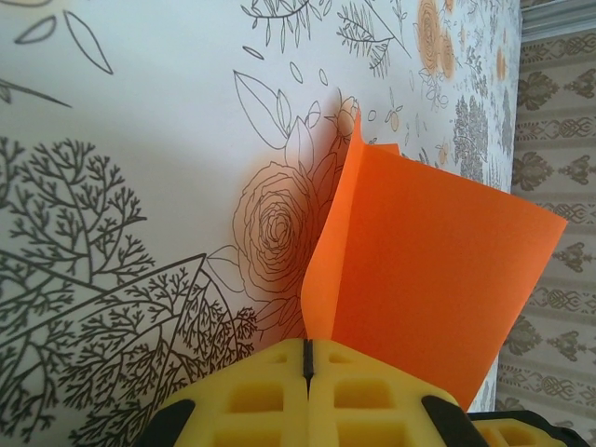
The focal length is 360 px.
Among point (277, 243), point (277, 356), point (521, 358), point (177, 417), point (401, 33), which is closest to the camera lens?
point (177, 417)

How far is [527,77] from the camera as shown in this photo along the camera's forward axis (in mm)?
634

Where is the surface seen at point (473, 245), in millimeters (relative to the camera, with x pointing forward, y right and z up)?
(106, 51, -6)

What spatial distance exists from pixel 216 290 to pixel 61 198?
1.60 inches

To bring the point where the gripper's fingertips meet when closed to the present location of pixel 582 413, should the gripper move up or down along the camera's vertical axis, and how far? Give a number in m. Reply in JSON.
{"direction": "down", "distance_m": 0.258}

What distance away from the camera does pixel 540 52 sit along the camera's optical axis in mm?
625

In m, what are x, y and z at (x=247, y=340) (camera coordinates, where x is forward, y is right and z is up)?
(0.100, -0.015, -0.032)

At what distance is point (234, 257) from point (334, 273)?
38 mm

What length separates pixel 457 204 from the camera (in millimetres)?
107

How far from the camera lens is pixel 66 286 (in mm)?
62

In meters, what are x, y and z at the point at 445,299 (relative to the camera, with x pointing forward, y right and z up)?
(0.109, 0.043, -0.023)

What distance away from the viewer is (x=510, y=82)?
1.726 ft

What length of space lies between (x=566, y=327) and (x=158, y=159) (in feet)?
2.275

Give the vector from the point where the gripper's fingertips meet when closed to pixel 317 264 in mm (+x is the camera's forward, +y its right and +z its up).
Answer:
(13, 3, 22)

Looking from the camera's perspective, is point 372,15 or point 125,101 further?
point 372,15

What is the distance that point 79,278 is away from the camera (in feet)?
0.208

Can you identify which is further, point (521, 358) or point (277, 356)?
point (521, 358)

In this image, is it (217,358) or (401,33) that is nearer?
(217,358)

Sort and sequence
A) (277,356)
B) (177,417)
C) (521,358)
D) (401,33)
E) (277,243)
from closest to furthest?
(177,417) → (277,356) → (277,243) → (401,33) → (521,358)

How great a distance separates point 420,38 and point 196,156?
172 millimetres

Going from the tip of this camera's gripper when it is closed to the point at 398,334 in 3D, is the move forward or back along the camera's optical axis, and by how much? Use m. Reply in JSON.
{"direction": "forward", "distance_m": 0.020}

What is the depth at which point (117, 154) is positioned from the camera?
68mm

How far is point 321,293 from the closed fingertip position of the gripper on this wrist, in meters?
0.023

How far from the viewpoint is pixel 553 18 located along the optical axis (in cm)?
59.5

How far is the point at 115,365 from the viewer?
0.228 feet

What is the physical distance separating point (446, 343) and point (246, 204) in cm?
7.3
